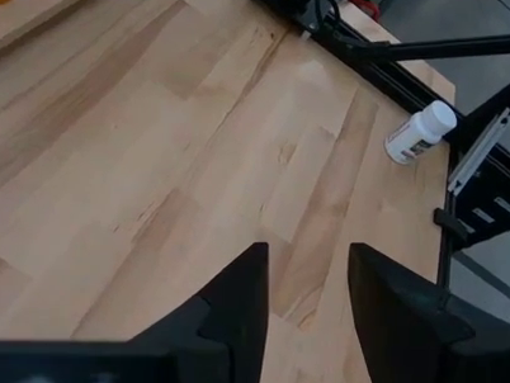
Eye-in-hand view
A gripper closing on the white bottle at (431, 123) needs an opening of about 1.8 in.
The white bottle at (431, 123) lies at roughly 21.5 in from the camera.
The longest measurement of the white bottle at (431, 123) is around 4.1 in.
